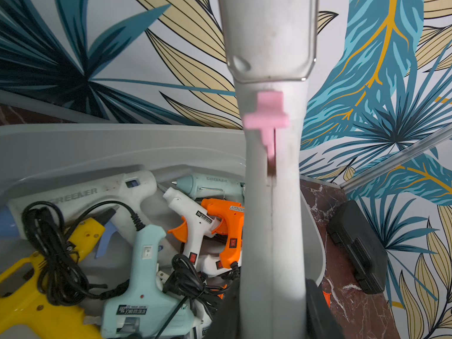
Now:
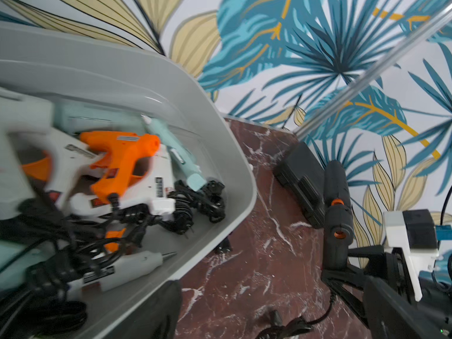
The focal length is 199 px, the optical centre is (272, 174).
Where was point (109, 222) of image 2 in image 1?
[228, 285]
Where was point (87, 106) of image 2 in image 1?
[208, 178]
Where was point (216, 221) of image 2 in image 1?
hidden
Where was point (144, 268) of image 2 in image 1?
hidden
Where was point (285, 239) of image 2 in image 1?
[339, 302]
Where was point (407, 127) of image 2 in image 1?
out of view
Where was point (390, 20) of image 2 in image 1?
[450, 104]
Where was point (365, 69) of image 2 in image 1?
[420, 139]
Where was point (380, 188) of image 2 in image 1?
[436, 259]
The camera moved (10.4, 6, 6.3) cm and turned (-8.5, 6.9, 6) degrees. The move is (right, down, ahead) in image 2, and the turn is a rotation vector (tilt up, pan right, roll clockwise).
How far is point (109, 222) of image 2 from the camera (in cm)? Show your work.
Match in image 1: (228, 285)
Lens distortion: small, but non-square pixels can throw off triangulation
Depth ≈ 22.8 cm
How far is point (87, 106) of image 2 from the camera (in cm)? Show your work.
Match in image 1: (208, 178)
Lens distortion: small
Corrected for the turn = (208, 178) rotated by (8.5, -6.9, -6) degrees = (179, 156)
Shift in x = 179 - 87 = 92 px
Pixels from centre = 179 - 272 = -93 px
Depth = (focal length * move right - pixels from centre * move ahead) / shift = (199 * 10.4 - (-93) * 6.3) / 92 = (2069.6 - (-585.9)) / 92 = 2655.5 / 92 = 28.9 cm
